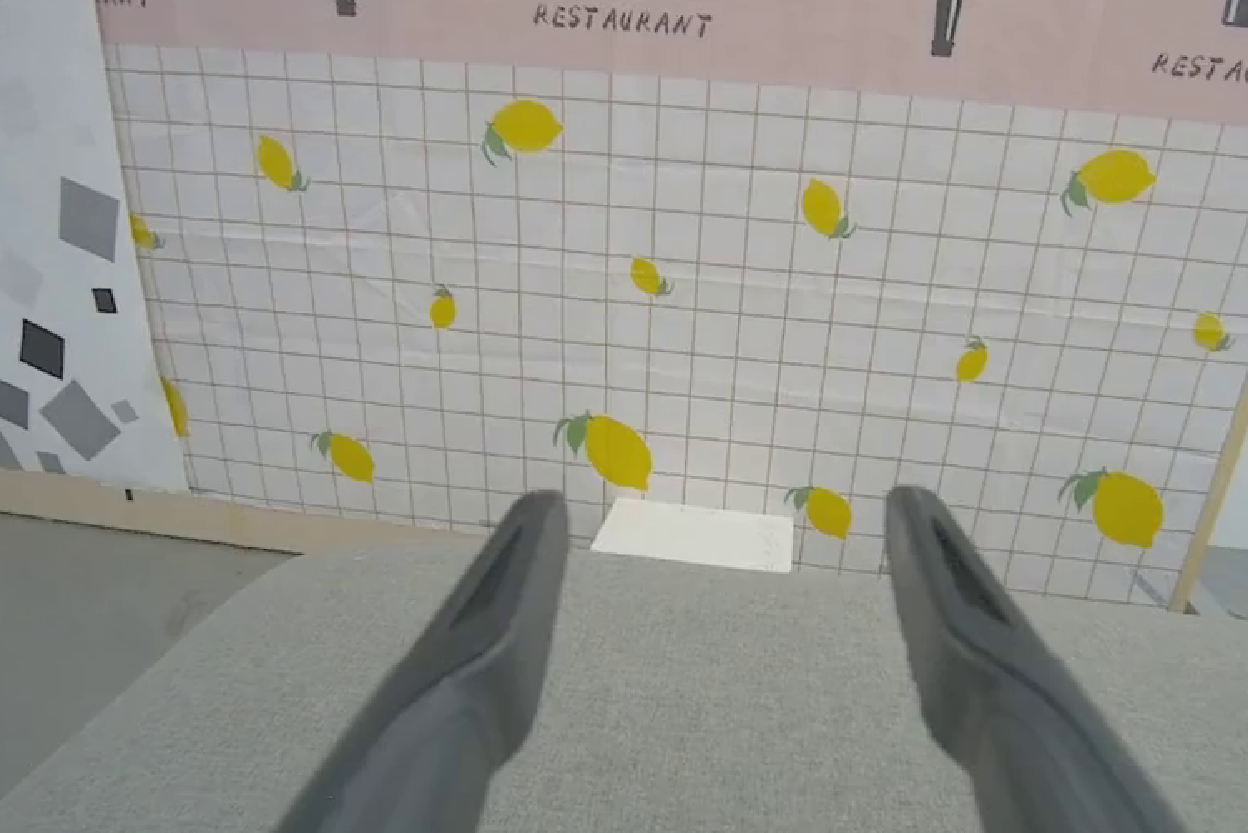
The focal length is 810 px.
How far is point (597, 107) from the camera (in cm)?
82.6
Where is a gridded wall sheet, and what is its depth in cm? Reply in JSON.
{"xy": [441, 293], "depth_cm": 92.8}
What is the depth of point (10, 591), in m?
1.032
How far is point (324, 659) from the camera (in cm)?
37.6
